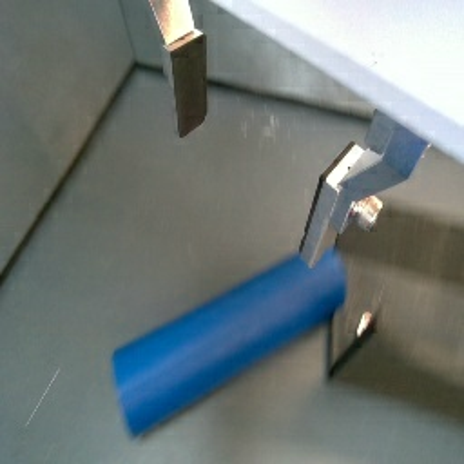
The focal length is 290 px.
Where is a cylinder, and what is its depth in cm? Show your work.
Pixel: (162, 372)
Endpoints: (118, 397), (345, 276)
Span in pixels = √((345 − 118)² + (397 − 276)²) = 257 px
Physical span ≈ 15.0 cm
Depth = focal length × physical span ÷ span in pixels = 290 × 15.0 ÷ 257 = 16.9 cm
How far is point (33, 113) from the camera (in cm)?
24.8
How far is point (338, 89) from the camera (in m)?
0.312
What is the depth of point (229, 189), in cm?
27.0
